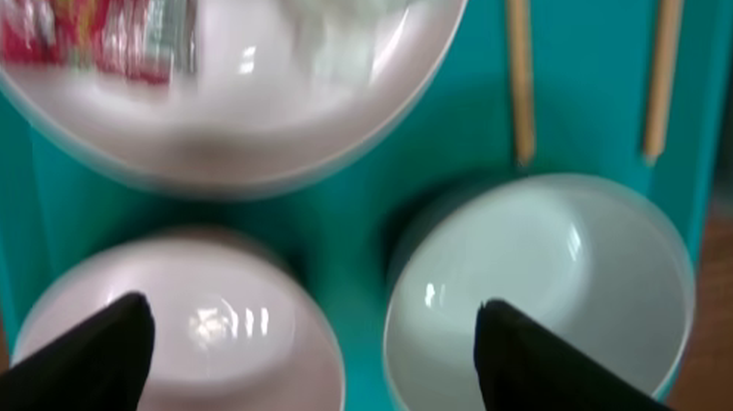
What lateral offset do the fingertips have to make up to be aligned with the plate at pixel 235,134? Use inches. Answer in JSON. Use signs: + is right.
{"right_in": -1.3}

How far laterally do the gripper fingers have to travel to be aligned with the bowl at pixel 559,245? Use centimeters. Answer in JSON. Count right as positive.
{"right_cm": 11.2}

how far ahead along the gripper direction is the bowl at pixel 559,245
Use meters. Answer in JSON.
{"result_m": 0.107}

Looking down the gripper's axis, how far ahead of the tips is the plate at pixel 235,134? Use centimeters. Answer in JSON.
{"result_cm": 11.1}

